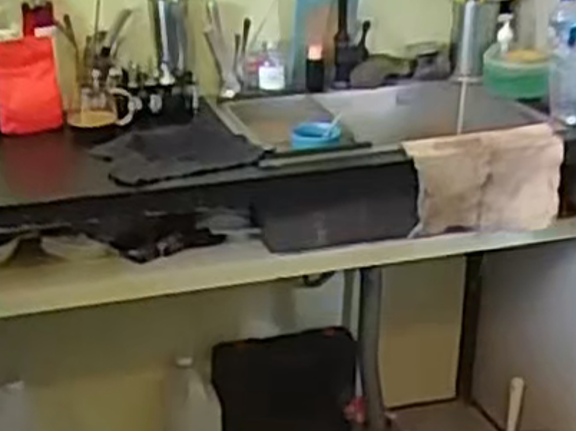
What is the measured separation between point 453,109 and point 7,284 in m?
1.225

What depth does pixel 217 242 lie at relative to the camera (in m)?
2.052

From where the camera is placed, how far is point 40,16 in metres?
1.960

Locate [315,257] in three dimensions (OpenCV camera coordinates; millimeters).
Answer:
(55, 84, 2055)

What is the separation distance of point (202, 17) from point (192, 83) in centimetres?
14.2

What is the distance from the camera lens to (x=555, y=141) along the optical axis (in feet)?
6.931

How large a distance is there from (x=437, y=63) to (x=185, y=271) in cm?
87.1

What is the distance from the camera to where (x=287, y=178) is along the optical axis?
195.6 centimetres

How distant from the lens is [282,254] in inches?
80.71

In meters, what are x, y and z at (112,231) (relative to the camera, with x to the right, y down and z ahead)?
(-0.338, 0.030, 1.934)

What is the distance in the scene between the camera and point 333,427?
112.42 inches

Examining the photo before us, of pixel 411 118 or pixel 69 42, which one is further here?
pixel 411 118

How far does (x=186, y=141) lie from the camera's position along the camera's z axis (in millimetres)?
1939

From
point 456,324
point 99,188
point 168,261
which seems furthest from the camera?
point 456,324

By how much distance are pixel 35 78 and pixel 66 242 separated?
34.1cm

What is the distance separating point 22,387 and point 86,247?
2.094 feet

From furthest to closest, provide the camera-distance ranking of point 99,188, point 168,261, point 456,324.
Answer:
point 456,324 > point 168,261 > point 99,188

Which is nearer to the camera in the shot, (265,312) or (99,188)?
(99,188)

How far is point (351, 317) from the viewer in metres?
2.675

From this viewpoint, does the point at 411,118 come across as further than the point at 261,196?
Yes

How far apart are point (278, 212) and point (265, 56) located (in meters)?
0.409

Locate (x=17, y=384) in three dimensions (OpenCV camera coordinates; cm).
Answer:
(-65.6, 41.0, 240.2)

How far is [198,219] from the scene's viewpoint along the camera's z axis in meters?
2.004
